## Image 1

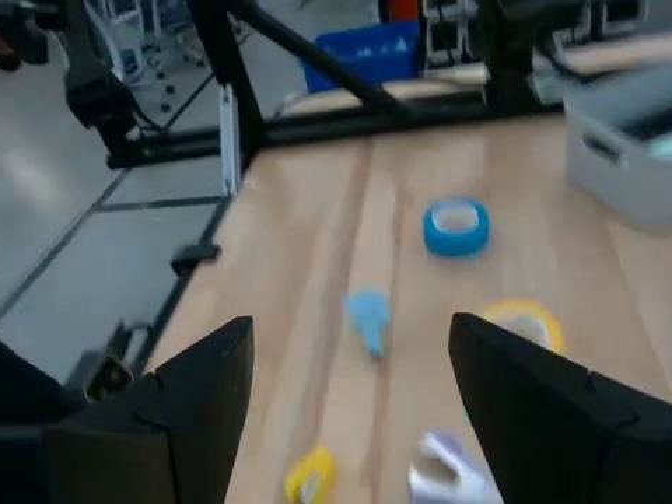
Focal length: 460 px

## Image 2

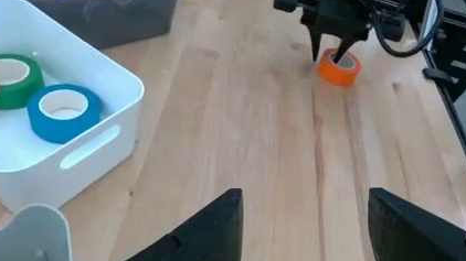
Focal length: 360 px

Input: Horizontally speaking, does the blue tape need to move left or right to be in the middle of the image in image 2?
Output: right
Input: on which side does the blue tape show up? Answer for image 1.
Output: right
